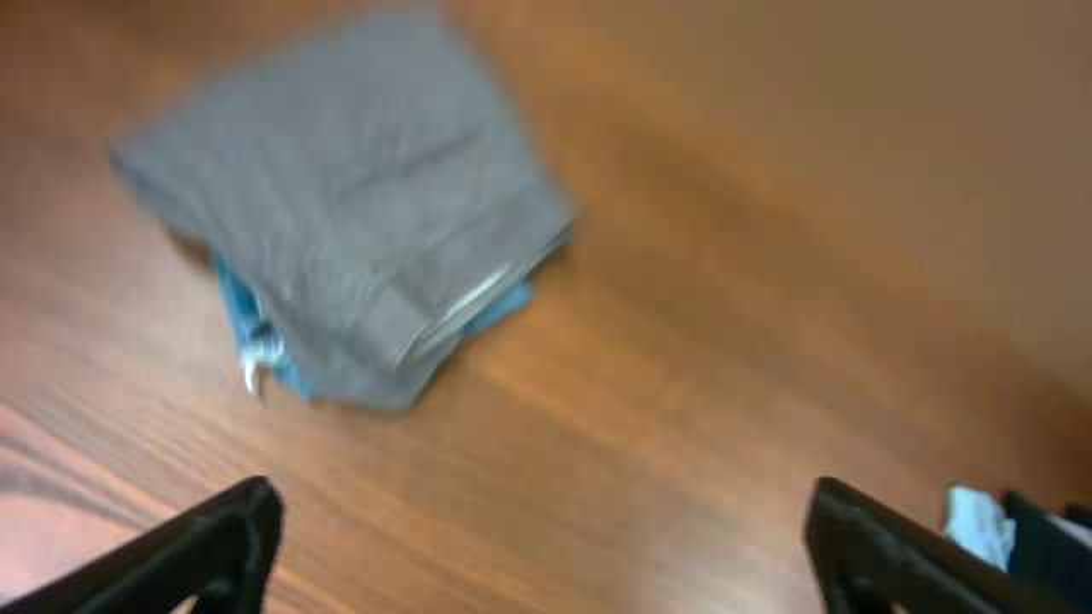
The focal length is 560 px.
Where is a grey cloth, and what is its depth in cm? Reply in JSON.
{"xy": [343, 164], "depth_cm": 37.3}
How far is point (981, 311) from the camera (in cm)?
69.7
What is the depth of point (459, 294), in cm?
40.2
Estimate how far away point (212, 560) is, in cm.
7.7
